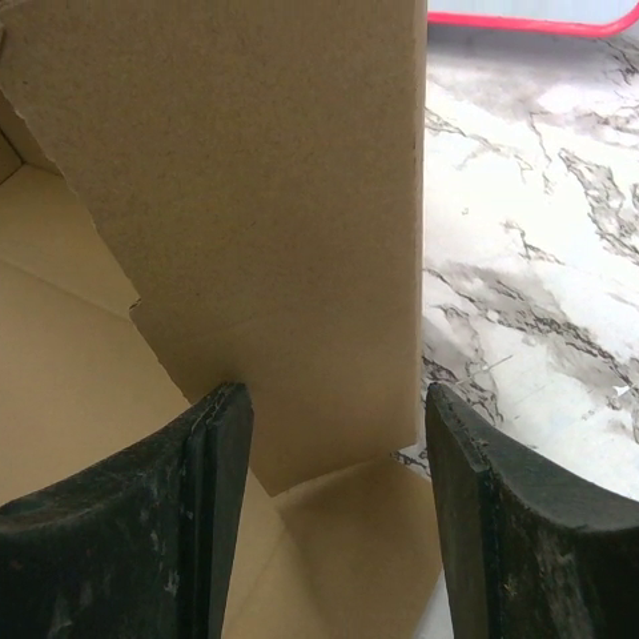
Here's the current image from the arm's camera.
From the viewpoint of this photo, the box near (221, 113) is 0.090 m away.
Measured sideways from the fingers, the position of the box is 0.016 m to the left.
